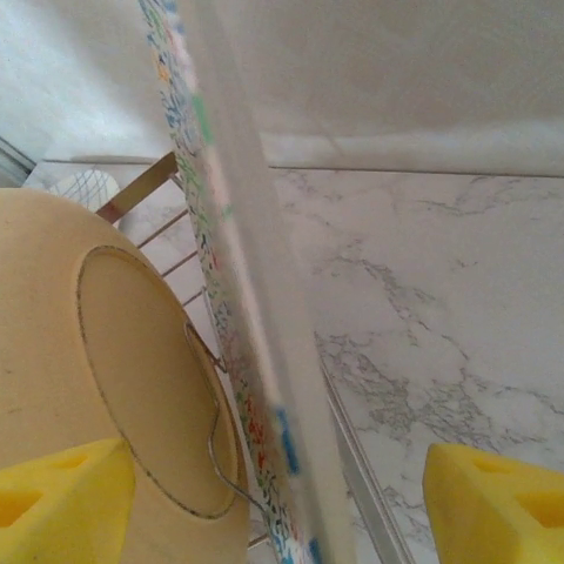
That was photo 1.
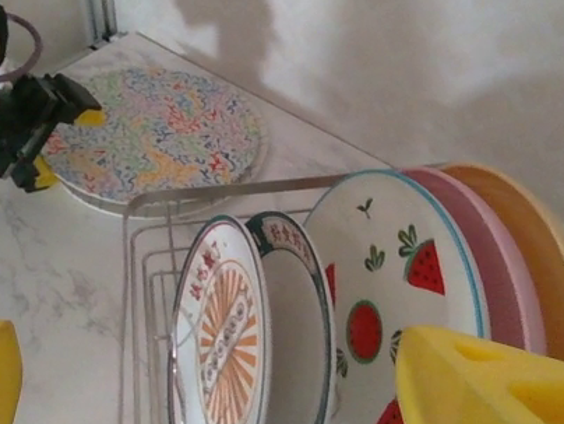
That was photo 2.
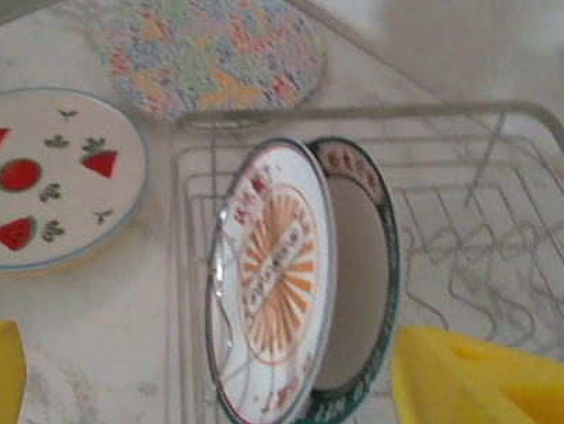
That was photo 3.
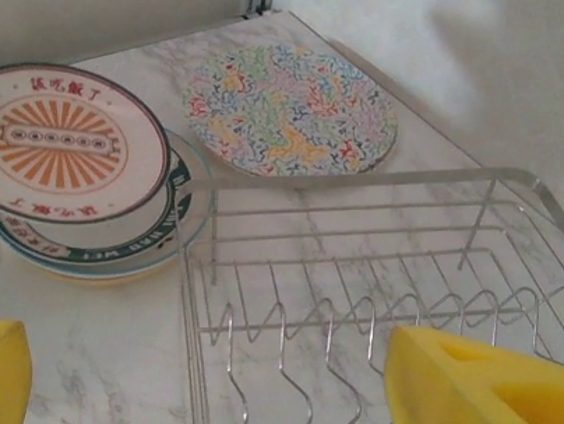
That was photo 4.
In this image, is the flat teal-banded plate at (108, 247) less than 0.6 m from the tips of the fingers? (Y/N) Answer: Y
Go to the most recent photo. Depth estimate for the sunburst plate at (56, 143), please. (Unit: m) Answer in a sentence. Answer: The distance between the lens and the sunburst plate at (56, 143) is 0.439 m.
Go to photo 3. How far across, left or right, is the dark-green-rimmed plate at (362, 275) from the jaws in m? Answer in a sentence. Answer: Centering the tool tip on the dark-green-rimmed plate at (362, 275) calls for a sideways translation of 0.086 m right.
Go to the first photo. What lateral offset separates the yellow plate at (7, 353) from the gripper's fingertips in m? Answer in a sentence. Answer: The lateral move that lines the hand up with the yellow plate at (7, 353) is 0.070 m left.
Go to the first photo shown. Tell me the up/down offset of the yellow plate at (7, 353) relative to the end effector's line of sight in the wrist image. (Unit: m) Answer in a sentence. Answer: According to the wrist camera, the yellow plate at (7, 353) sits relative to the claw's center line at 0.006 m up.
